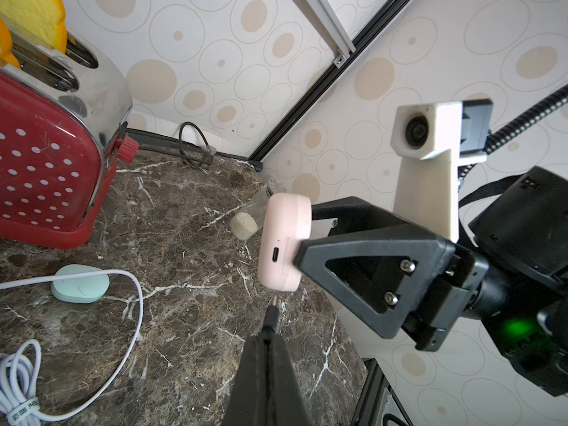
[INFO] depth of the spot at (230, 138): 782 millimeters
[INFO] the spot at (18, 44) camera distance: 202 millimeters
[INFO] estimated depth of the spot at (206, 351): 378 millimeters
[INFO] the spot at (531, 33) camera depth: 543 millimeters
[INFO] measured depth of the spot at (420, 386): 697 millimeters
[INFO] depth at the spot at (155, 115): 566 millimeters
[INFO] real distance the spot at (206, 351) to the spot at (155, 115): 514 millimeters
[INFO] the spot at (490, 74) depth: 580 millimeters
